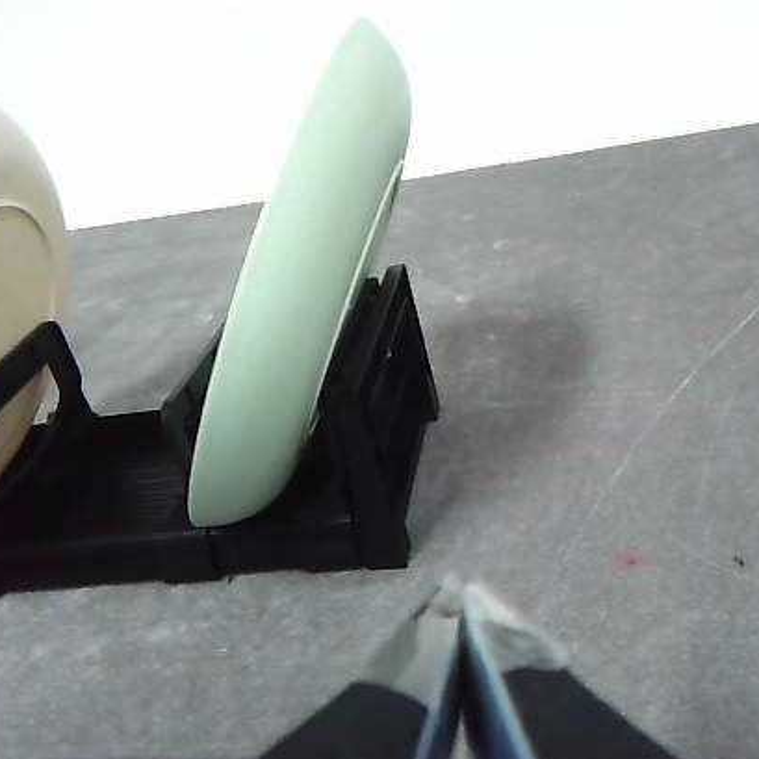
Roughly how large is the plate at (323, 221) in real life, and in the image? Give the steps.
Actual size ≈ 17.2 cm
Edge pixels: (211, 524), (387, 45)
Apparent size = √((387 - 211)² + (524 - 45)²) = 510 px
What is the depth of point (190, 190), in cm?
77.2
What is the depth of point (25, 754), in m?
0.28
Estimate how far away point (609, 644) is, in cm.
27.4
